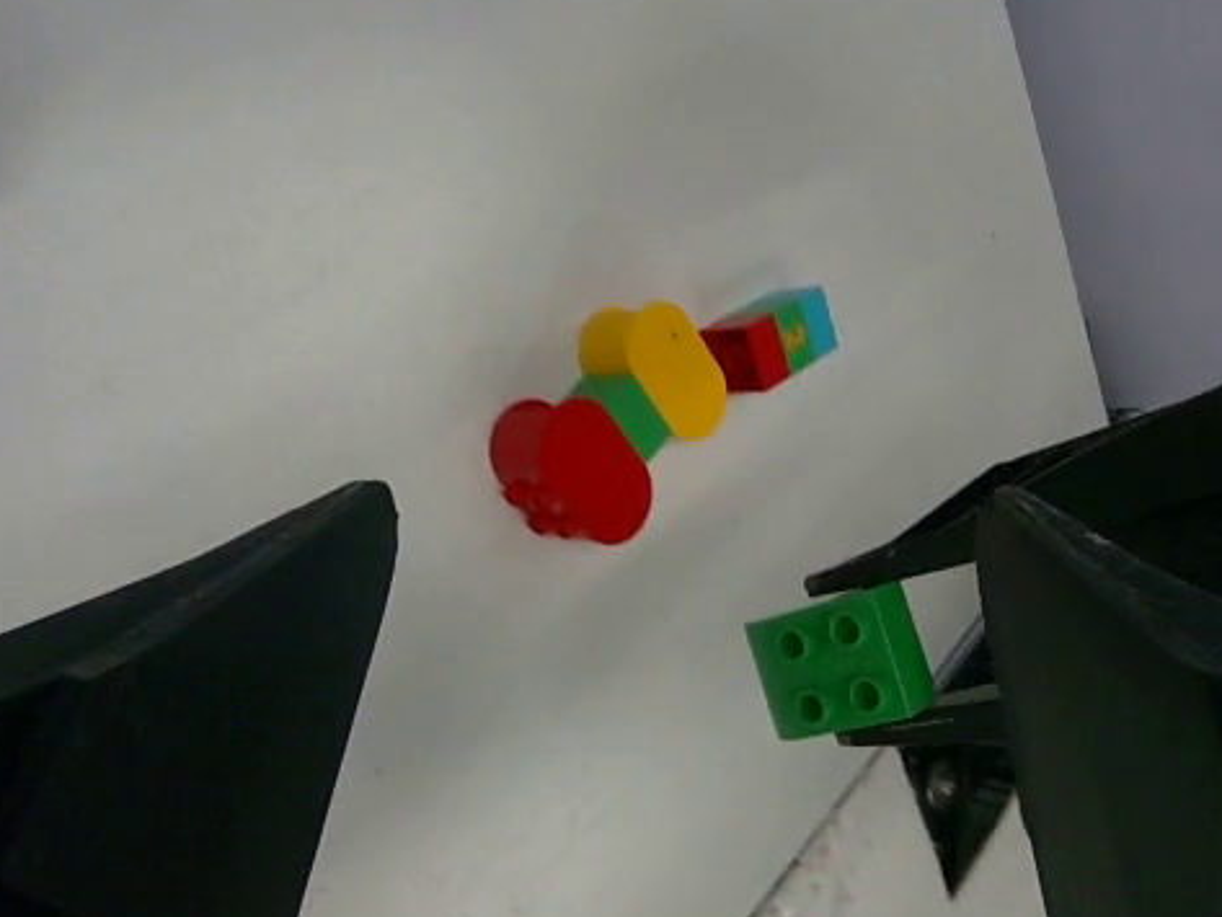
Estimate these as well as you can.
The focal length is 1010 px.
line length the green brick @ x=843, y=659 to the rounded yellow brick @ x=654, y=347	18cm
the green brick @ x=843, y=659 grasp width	4cm
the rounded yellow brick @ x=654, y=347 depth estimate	40cm
